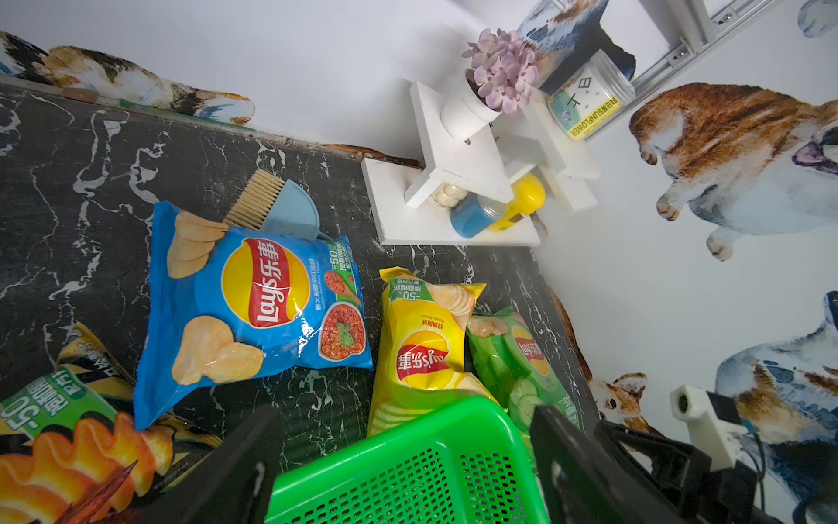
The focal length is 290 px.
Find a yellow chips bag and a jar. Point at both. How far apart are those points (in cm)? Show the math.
Yellow chips bag: at (420, 377), depth: about 33.0 cm
Jar: at (478, 212), depth: about 51.7 cm
Gap across the image: about 22.9 cm
Depth gap = 51.7 - 33.0 = 18.7 cm
Total distance = sqrt(gap across the image^2 + depth gap^2) = sqrt(22.9^2 + 18.7^2) = 29.6 cm
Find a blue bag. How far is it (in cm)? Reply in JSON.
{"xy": [277, 286], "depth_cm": 27.0}
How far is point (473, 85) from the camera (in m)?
0.35
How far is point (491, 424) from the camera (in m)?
0.34
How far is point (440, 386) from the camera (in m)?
0.33
